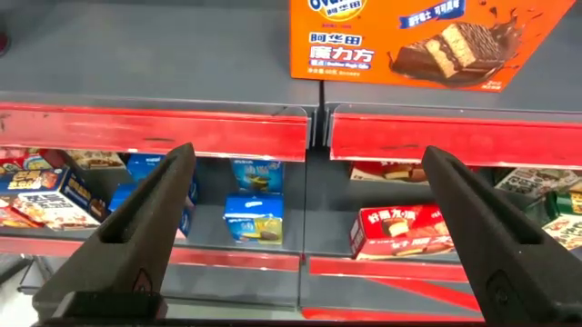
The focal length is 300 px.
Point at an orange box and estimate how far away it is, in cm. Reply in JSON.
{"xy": [433, 44], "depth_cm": 22.7}
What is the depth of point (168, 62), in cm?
27.8
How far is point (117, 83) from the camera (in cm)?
26.0
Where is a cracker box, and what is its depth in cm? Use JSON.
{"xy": [398, 231], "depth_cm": 50.6}
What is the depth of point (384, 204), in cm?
64.6
